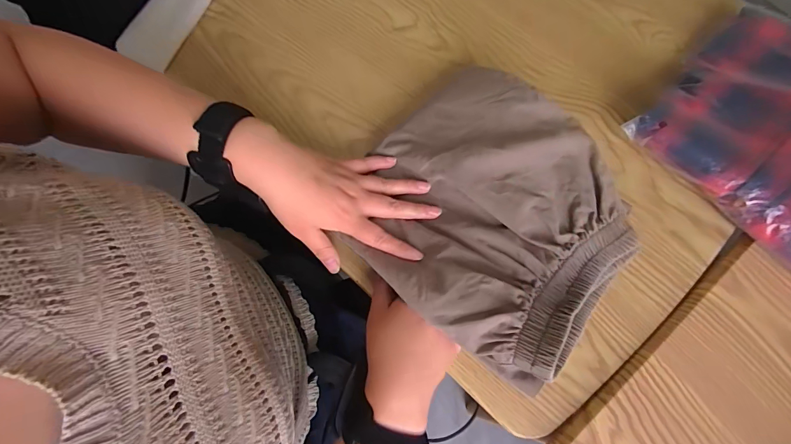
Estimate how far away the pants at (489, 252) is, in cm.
33.7
